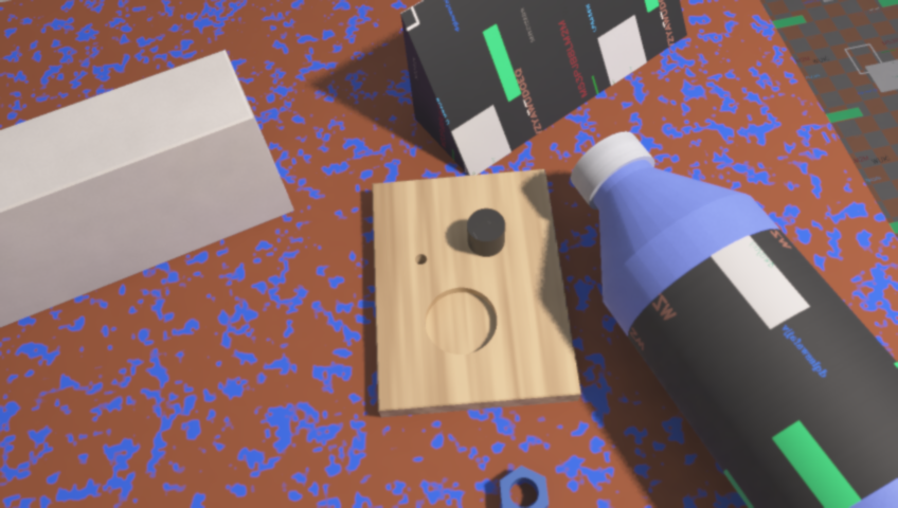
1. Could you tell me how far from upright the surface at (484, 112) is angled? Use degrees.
33°
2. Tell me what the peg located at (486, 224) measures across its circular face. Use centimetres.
1.5 cm
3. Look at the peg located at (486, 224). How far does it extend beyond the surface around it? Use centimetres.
1.3 cm
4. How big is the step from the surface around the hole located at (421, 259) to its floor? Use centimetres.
0.6 cm
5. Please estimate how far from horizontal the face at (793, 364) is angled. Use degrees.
15°
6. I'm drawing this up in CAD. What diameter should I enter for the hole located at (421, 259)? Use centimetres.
0.5 cm
